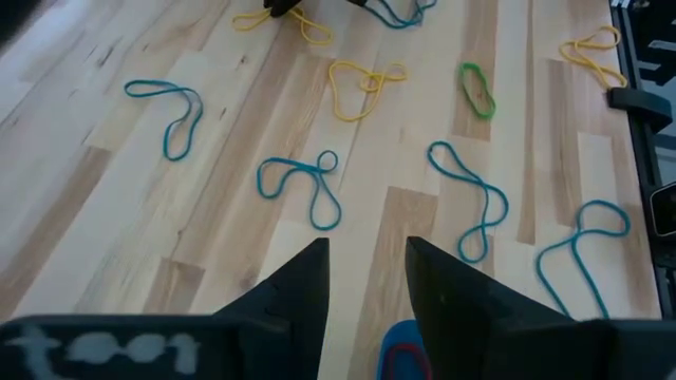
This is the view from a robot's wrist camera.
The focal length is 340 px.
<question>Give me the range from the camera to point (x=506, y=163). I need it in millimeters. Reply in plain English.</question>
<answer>The camera is 334 millimeters from point (x=506, y=163).</answer>
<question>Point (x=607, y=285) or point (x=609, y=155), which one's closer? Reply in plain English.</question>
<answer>Point (x=607, y=285), by the look of it.</answer>
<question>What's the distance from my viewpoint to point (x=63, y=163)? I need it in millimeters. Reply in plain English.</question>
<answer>Its depth is about 326 millimeters.</answer>
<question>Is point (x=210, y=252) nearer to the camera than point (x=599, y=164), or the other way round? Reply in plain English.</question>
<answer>I'd say point (x=210, y=252).</answer>
